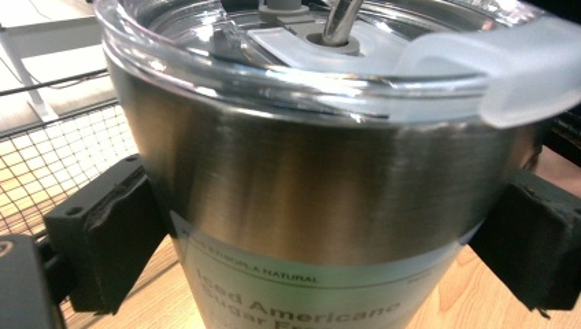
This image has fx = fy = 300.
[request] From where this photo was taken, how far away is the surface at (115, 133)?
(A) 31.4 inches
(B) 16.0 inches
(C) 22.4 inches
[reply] (B) 16.0 inches
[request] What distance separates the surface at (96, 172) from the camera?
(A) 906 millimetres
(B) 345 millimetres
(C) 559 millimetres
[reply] (B) 345 millimetres
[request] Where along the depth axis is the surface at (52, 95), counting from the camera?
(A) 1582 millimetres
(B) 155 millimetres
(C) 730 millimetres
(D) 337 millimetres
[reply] (A) 1582 millimetres
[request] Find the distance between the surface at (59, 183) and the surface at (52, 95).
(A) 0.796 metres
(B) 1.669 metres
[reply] (B) 1.669 metres
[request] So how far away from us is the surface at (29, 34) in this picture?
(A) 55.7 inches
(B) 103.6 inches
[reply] (A) 55.7 inches
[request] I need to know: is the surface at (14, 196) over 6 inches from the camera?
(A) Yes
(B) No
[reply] (A) Yes
